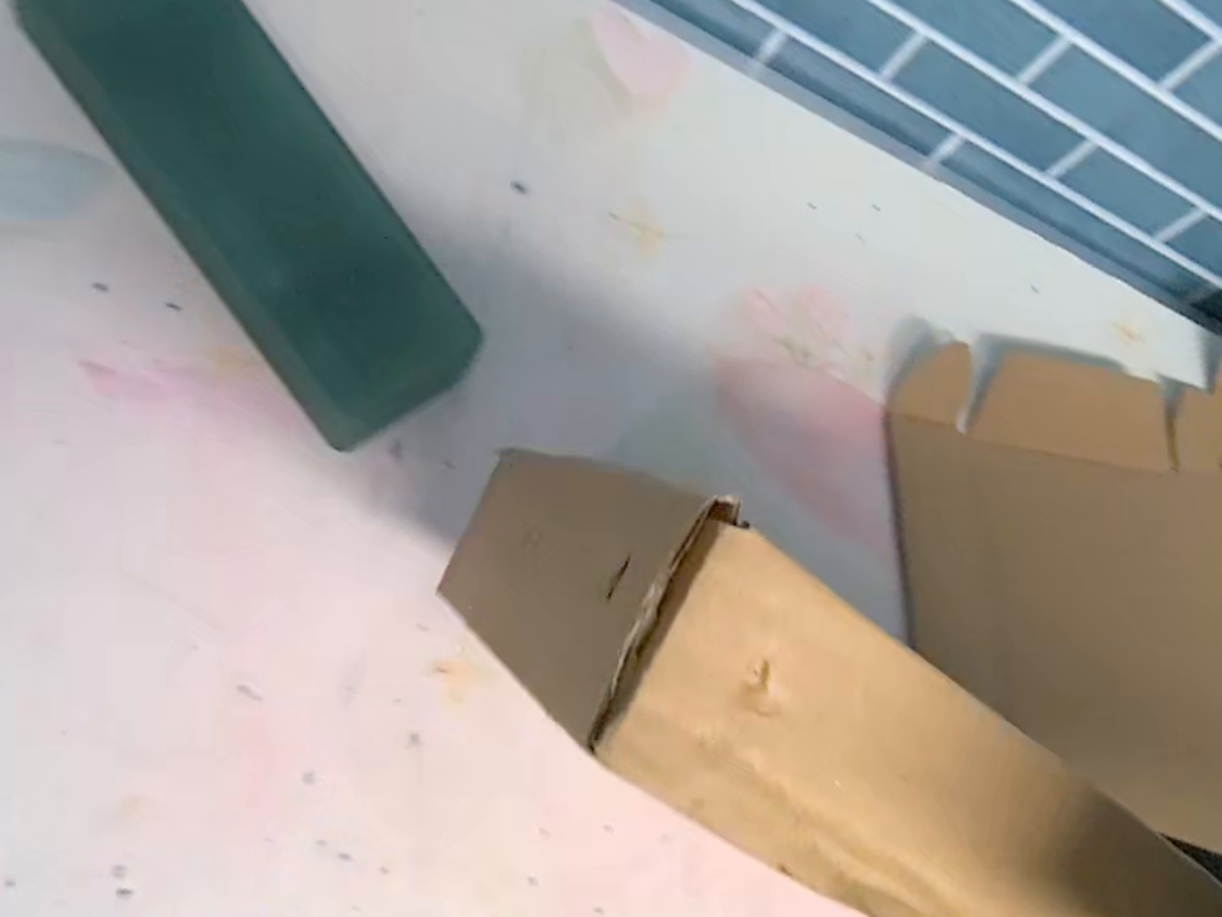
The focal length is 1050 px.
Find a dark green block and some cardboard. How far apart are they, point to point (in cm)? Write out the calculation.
Dark green block: at (159, 50), depth ≈ 38.7 cm
Cardboard: at (680, 645), depth ≈ 19.0 cm
Gap in the image plane ≈ 26.3 cm
Depth gap = 38.7 - 19.0 = 19.7 cm
Distance = √(gap in the image plane² + depth gap²) = √(26.3² + 19.7²) = 32.9 cm
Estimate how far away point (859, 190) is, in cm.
57.7
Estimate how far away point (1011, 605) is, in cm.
53.7
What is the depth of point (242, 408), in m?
0.391
